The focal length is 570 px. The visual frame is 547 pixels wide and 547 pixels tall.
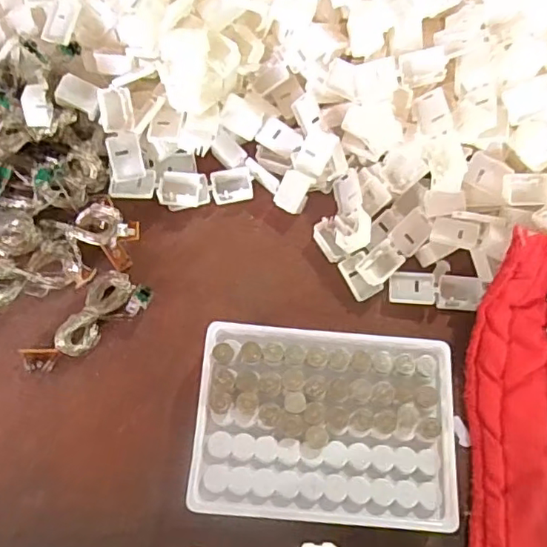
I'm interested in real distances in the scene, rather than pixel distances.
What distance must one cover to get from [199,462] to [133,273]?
12.7cm

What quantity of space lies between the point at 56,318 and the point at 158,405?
0.084 metres

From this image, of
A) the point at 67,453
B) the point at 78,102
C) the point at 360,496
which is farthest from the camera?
the point at 78,102

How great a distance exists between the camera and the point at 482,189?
1.155 feet

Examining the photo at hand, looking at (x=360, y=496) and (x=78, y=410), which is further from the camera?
(x=78, y=410)

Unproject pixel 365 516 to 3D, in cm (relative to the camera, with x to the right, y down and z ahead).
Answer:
(4.5, 11.9, 27.8)

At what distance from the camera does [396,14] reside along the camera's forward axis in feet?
1.130

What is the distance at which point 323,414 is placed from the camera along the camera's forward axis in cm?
28.8

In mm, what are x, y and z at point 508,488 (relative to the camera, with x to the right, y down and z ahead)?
(125, 115, 305)

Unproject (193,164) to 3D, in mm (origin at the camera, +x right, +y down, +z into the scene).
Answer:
(-53, -73, 382)

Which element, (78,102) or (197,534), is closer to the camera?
(197,534)

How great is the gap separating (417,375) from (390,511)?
0.070 meters

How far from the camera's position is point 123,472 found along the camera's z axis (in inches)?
12.04

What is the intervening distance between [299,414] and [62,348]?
139 millimetres

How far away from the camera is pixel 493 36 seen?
0.337m

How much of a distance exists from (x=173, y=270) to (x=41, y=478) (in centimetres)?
13.7

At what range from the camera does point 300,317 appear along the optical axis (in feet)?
1.136

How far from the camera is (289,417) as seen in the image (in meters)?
0.286

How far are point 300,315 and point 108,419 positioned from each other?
12.5 centimetres

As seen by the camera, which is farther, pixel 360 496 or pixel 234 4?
pixel 234 4

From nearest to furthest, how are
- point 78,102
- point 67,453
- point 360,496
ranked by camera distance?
point 360,496, point 67,453, point 78,102

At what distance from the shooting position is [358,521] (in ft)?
0.911

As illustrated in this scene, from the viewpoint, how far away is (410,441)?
29.1 centimetres
